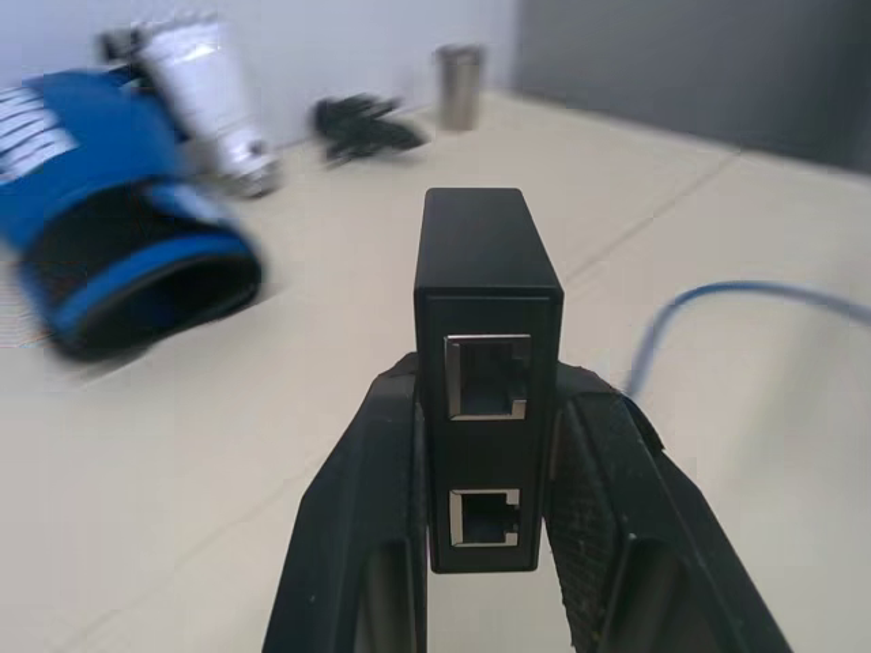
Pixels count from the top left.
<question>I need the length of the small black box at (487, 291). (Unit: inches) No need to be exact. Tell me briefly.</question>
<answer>Lengthwise, the small black box at (487, 291) comes in at around 3 inches.</answer>
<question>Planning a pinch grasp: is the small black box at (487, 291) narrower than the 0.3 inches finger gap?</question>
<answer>Nope.</answer>
